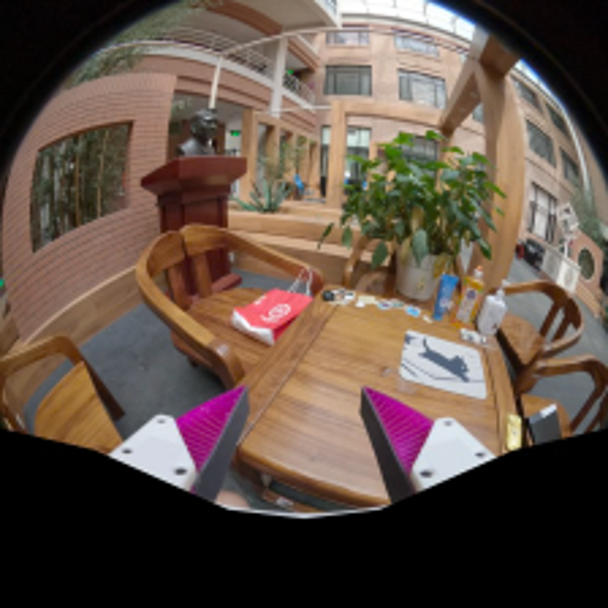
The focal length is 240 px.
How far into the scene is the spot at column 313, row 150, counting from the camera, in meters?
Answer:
6.58
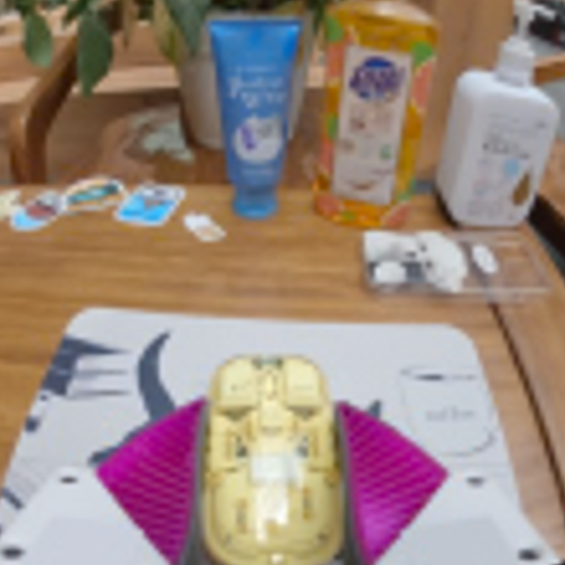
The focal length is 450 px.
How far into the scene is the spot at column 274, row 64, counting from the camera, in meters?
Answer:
0.30
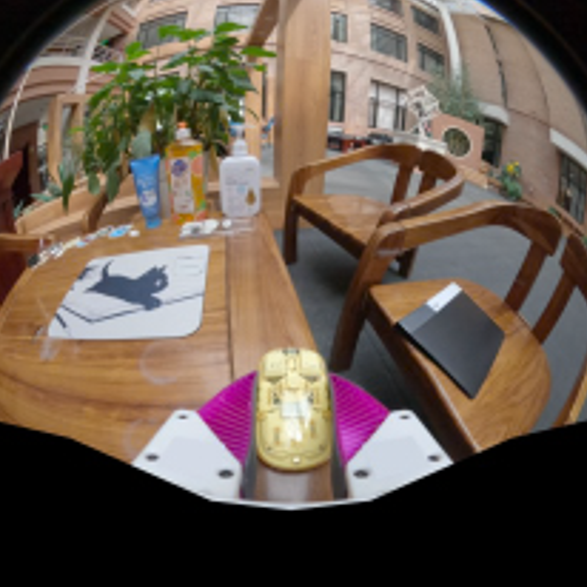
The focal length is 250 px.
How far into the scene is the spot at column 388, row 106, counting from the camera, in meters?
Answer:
5.57
